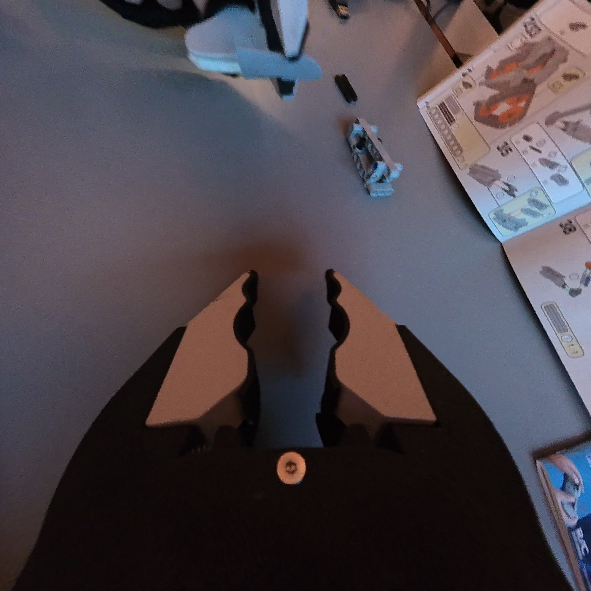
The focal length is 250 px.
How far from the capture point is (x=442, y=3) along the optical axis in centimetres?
39.4

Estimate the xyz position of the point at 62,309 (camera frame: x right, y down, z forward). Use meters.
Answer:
(-0.115, 0.007, 0.122)

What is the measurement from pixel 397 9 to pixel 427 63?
0.105 meters

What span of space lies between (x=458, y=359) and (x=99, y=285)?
0.235 metres

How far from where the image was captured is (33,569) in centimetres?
4.1

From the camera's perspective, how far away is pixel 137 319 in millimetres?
130

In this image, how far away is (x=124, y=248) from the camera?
0.140m

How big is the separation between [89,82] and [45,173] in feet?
0.256

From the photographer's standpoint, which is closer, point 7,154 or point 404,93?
point 7,154

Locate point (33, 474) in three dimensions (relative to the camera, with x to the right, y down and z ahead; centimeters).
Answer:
(-10.7, 7.3, 10.1)

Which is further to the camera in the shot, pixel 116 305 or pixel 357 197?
pixel 357 197

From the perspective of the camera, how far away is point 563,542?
161mm

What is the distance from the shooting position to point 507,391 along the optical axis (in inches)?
7.35

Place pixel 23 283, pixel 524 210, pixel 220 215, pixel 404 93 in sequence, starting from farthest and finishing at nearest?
pixel 404 93 → pixel 524 210 → pixel 220 215 → pixel 23 283

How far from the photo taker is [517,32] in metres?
0.228

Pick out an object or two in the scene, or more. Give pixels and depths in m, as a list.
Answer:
- open paper booklet (511, 153): 0.213 m
- grey table (128, 191): 0.150 m

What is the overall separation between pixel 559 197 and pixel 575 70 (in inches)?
3.79

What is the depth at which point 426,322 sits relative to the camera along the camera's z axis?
0.609 feet
